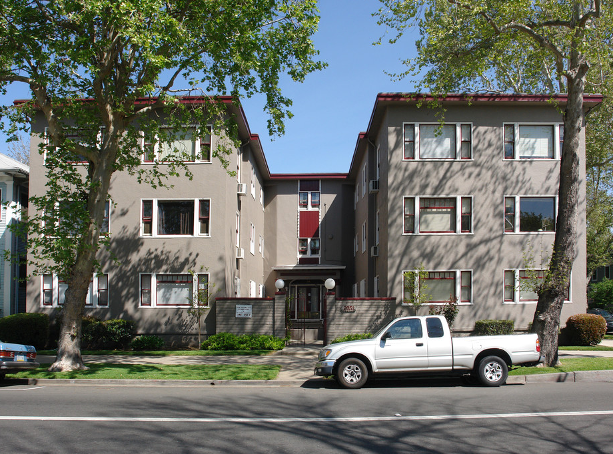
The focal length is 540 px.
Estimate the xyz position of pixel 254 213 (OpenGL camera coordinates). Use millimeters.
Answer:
(-2953, 772, -30276)

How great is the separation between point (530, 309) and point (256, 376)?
13.3 meters

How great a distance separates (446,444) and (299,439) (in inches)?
75.9

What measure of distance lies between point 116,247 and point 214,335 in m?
5.62

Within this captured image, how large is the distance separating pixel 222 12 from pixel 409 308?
1334 centimetres

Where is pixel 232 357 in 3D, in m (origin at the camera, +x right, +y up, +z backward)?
(-2.60, -4.56, -18.83)

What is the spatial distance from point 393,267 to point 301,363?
7063mm

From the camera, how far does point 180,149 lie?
74.6 ft

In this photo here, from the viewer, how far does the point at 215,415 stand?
8980 mm

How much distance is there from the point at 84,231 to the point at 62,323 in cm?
263

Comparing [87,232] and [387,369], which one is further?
[87,232]

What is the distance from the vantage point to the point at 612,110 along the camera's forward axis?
3140cm

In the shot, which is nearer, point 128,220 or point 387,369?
point 387,369

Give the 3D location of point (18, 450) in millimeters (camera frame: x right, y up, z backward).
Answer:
(-3593, -2786, -6693)

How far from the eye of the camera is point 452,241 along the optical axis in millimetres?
22476

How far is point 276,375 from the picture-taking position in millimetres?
14411

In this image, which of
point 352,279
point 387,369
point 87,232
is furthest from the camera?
point 352,279

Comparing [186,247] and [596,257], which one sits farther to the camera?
[596,257]

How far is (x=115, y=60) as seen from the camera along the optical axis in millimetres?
15011

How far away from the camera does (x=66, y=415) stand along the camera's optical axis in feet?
29.2

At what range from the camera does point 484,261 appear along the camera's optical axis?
22364 millimetres

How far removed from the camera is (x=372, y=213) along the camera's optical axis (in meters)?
27.2

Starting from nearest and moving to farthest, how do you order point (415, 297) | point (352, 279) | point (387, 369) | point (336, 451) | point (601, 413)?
point (336, 451)
point (601, 413)
point (387, 369)
point (415, 297)
point (352, 279)
